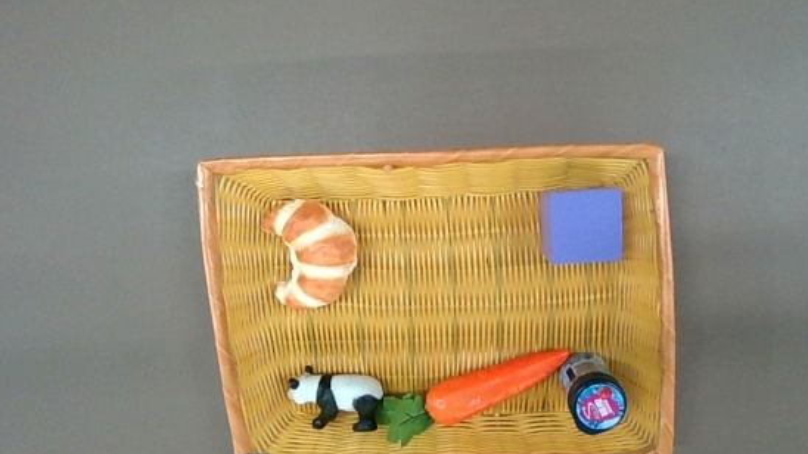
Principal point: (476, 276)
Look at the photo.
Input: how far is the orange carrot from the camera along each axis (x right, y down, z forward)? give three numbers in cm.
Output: -1.7, 11.3, 52.9
